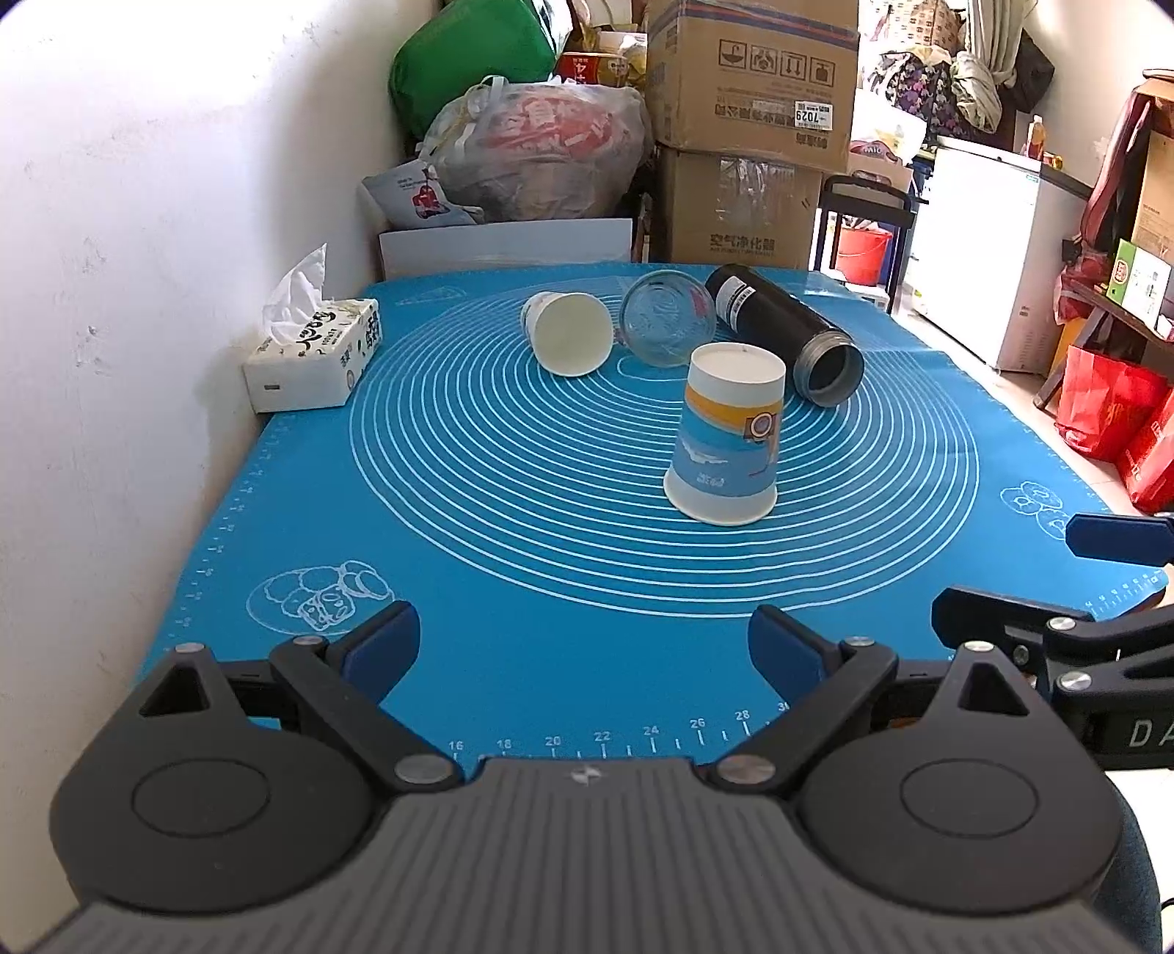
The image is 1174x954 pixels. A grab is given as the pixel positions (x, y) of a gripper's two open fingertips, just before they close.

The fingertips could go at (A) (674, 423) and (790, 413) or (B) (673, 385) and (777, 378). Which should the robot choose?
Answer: A

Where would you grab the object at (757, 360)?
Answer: [[666, 405], [797, 429]]

